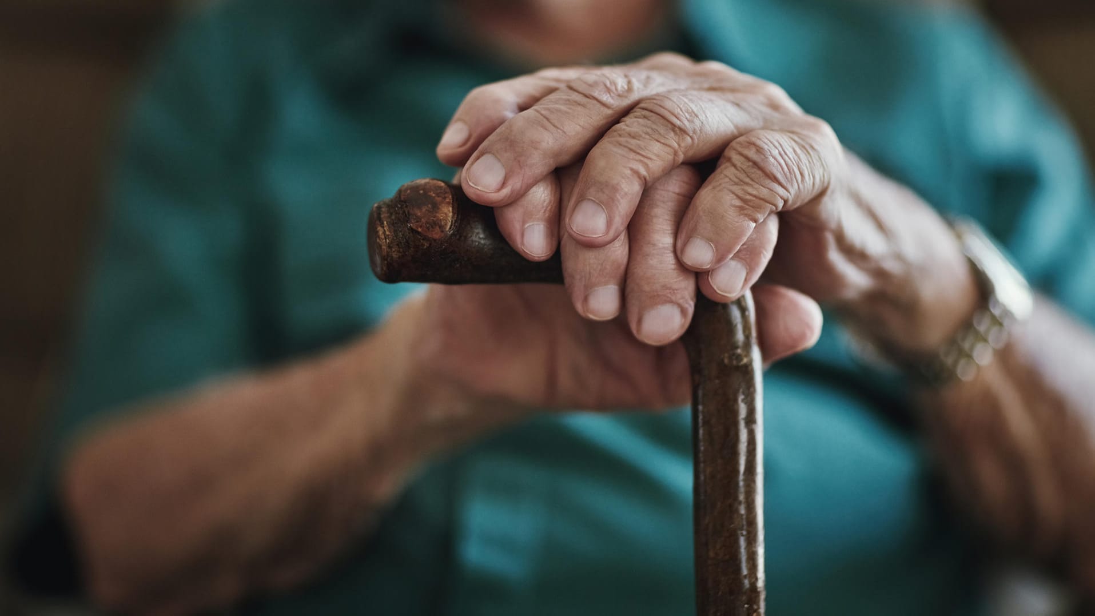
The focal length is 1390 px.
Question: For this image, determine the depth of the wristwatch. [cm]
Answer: 64.5 centimetres.

